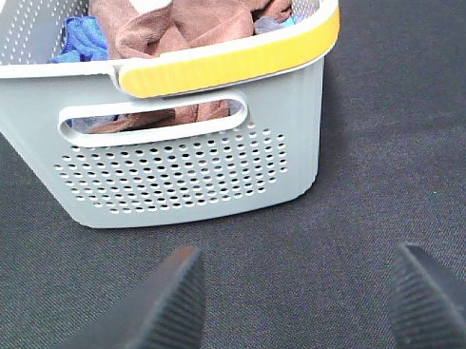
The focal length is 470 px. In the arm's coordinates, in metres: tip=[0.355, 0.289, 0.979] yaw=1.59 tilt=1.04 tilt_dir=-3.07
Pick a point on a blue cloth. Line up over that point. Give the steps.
Blue cloth: at (83, 39)
Going straight down, the gripper lands: below the picture
Offset right in the picture: about -0.225 m
Offset up in the picture: about 0.340 m
Picture right, in the arm's axes = (cos(yaw), sin(yaw)) = (cos(1.59), sin(1.59)) = (-0.019, 1.000)
Picture up, in the arm's axes = (-sin(yaw), cos(yaw)) = (-1.000, -0.019)
Move = offset right * picture right + offset up * picture up = -0.225 * (-0.019, 1.000) + 0.340 * (-1.000, -0.019) = (-0.336, -0.231) m
Target = tip + move = (0.355, 0.289) + (-0.336, -0.231) = (0.019, 0.058) m
Distance to move = sqrt((-0.336)^2 + (-0.231)^2) = 0.408 m
Already lined up (within 0.02 m)? 0.408 >= 0.02, so no
